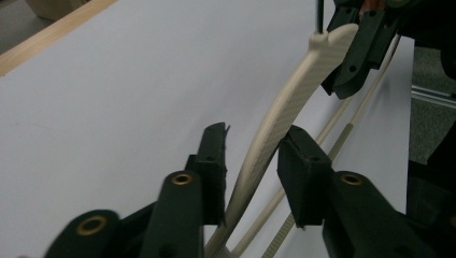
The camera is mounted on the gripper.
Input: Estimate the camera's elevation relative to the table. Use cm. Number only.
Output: 20.3
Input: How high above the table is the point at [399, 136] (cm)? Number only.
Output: 0.0
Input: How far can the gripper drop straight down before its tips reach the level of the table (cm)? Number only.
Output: 10.7
